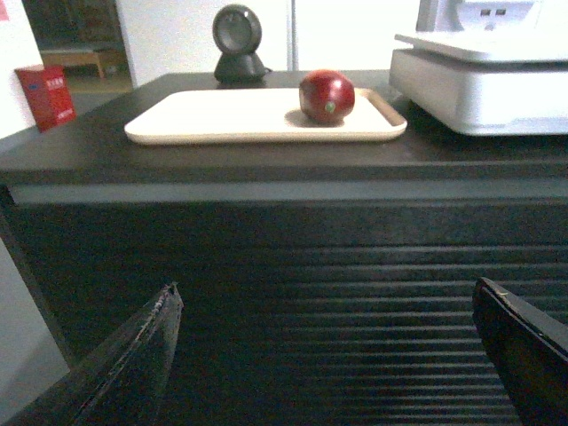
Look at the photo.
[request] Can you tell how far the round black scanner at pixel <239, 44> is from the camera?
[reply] 26 inches
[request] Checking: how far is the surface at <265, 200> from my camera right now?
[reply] 13 inches
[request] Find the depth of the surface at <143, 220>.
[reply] 13 inches
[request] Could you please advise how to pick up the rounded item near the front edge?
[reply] Grip its sides gently so it doesn't roll
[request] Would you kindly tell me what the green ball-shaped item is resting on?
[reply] It's red, not green; it's on a pale board
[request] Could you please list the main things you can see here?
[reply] Pale board, round red item, black device, pale container, red box
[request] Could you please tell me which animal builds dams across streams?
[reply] Beavers build dams across streams using branches and mud.
